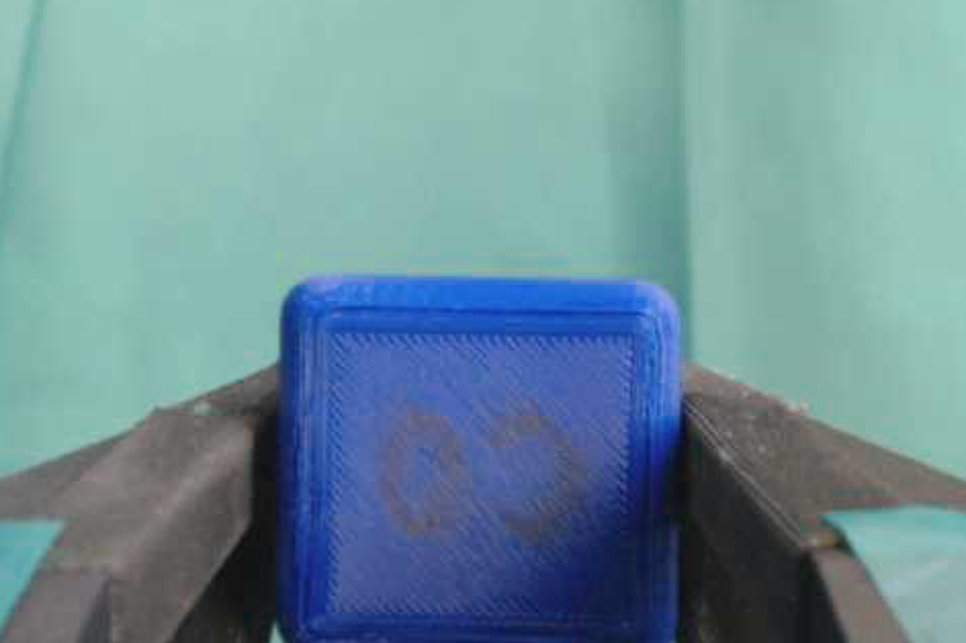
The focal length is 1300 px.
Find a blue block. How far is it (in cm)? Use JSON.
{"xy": [479, 426], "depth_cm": 13.7}
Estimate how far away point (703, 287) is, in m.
0.45
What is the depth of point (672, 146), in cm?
46.6
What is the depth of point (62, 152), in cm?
45.5
